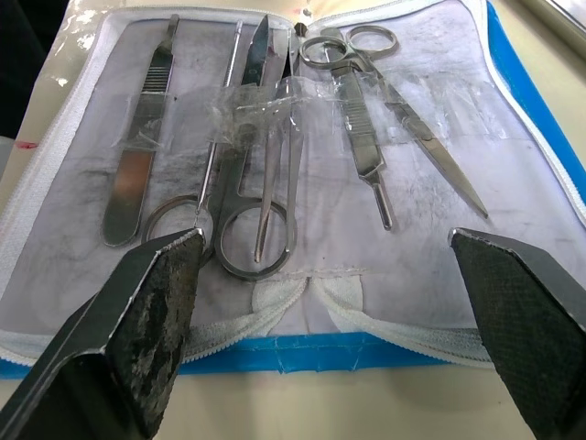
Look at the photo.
How far do you reckon the spot at (163,193) is from the spot at (59,198) (m)?

Just about 0.033 m.

Compute the depth of the spot at (163,193) in camera coordinates. I need it in m.

Maybe 0.118 m.

what is distance of the spot at (238,38) to the camera
I need it in m.

Close to 0.163 m.

The spot at (565,189) and the spot at (247,30): which one is nearer to the camera?

the spot at (565,189)

the depth at the spot at (59,198) (m)?

It's roughly 0.116 m from the lens.

i need the depth for the spot at (309,409)
I need it in m.

0.090 m or so.

How far does the camera sit from the spot at (108,124) (m)?

0.135 m, roughly.

